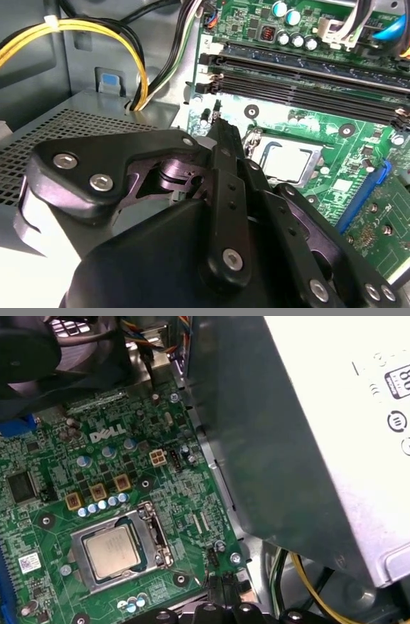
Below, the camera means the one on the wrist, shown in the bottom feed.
Query: Depth to the spot at 139,575, please. (Unit: millimeters)
Result: 200mm.
Query: Depth to the small silver-grey square cpu at 114,551, please. (Unit: millimeters)
Result: 199mm.
Query: Depth to the spot at 86,460, please. (Unit: millimeters)
Result: 206mm.
Query: Depth to the spot at 115,605, please. (Unit: millimeters)
Result: 200mm.
Query: Depth to the spot at 37,429, please. (Unit: millimeters)
Result: 208mm.
Query: Depth to the spot at 364,487, please. (Unit: millimeters)
Result: 79mm.
Query: Range to the spot at 78,464? (Unit: millimeters)
Result: 202mm.
Query: Find the depth of the spot at 246,561. (Unit: millimeters)
Result: 223mm.
